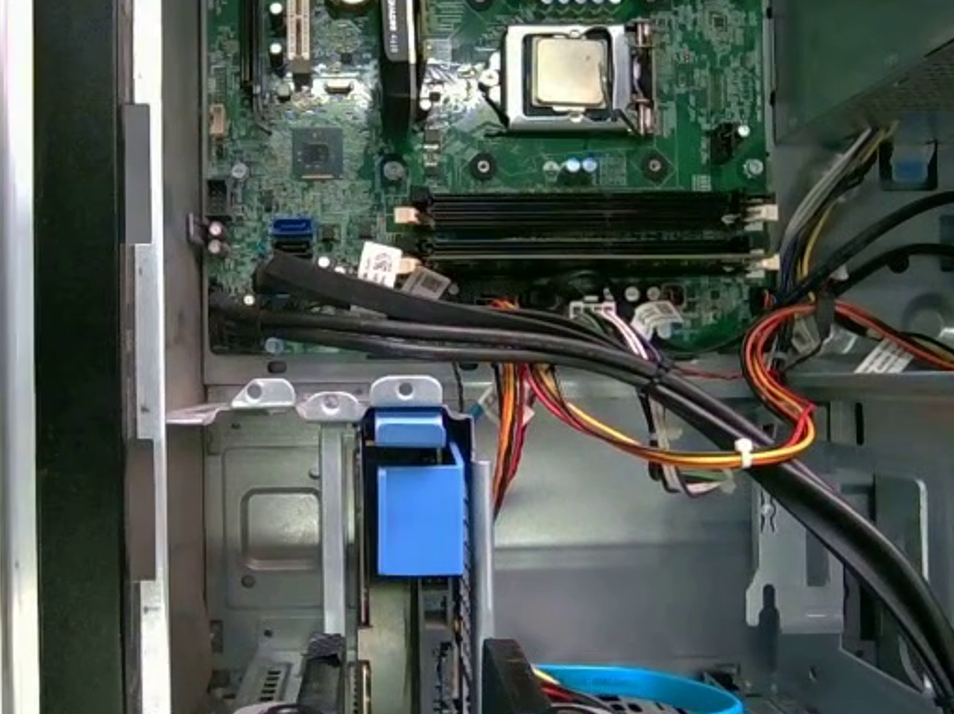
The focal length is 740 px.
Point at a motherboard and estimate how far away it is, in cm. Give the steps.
Pixel: (467, 105)
Endpoints: (205, 130), (765, 130)
Apparent span = 765 - 205 = 560 px
Actual span ~ 24.3 cm
Depth = focal length * actual span / apparent span = 740 * 24.3 / 560 = 32.1 cm
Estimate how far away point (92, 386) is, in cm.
16.0
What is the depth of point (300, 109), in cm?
31.8
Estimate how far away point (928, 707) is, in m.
0.236
